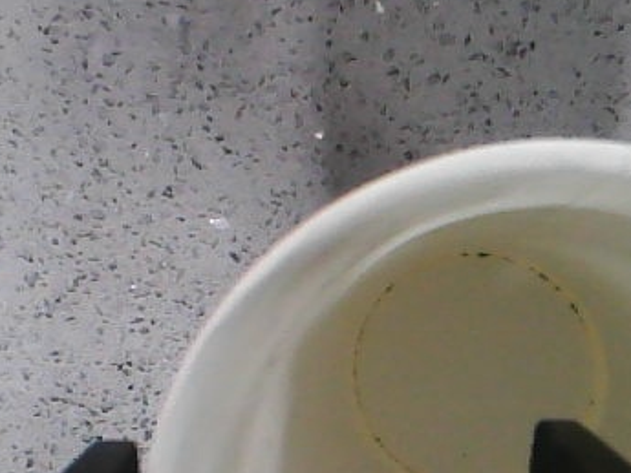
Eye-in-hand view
Prompt: If I drew a straight line from the point at x=580, y=470 to the point at x=575, y=336, how long would it be?
[1] 5.8 centimeters
[2] 12.3 centimeters
Response: [2]

Prompt: Estimate how far the point at x=21, y=309 lies from the point at x=22, y=209 in the physical scene.
[1] 1.2 centimeters
[2] 0.6 centimeters
[3] 2.6 centimeters
Response: [3]

Prompt: What's the depth to the point at x=580, y=470?
[1] 3.9 centimeters
[2] 9.9 centimeters
[3] 2.5 centimeters
[4] 6.3 centimeters
Response: [2]

Prompt: Taking 10 centimeters as the threshold, is the point at x=116, y=263 beyond it from the camera?
[1] Yes
[2] No
Response: [1]

Prompt: Checking: how far is the point at x=337, y=170 from my camera right now?
[1] 7.8 centimeters
[2] 22.7 centimeters
[3] 38.6 centimeters
[4] 13.3 centimeters
Response: [2]

